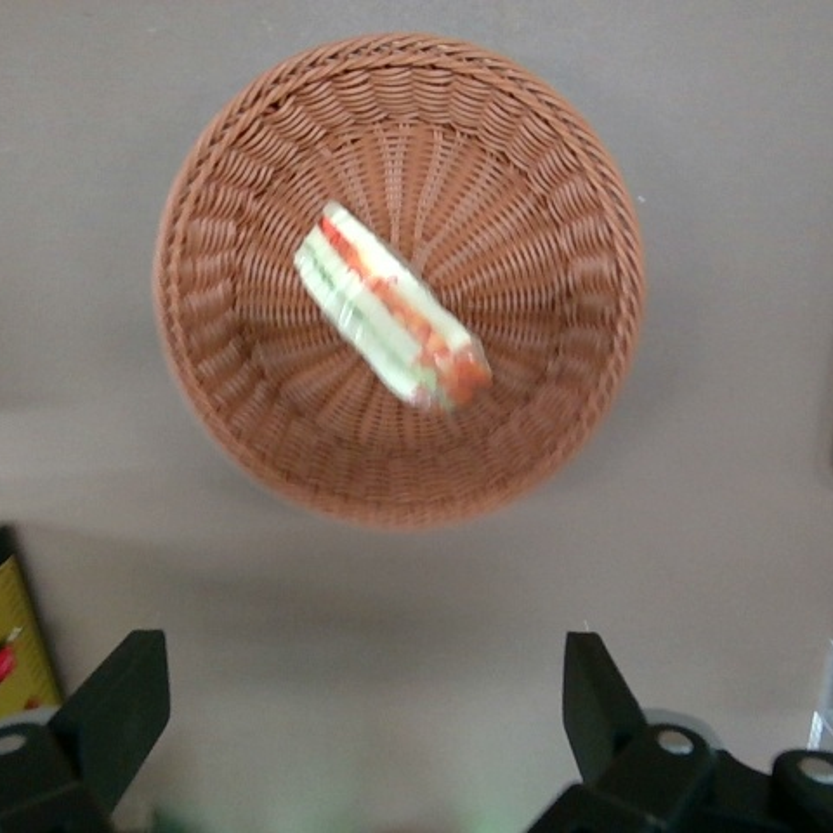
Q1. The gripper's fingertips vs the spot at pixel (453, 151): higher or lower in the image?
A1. lower

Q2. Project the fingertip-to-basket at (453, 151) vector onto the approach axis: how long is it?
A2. 0.287 m

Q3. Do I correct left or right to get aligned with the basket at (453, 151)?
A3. right

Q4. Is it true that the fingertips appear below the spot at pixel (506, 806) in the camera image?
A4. no

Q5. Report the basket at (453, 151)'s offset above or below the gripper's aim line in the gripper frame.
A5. up by 0.178 m

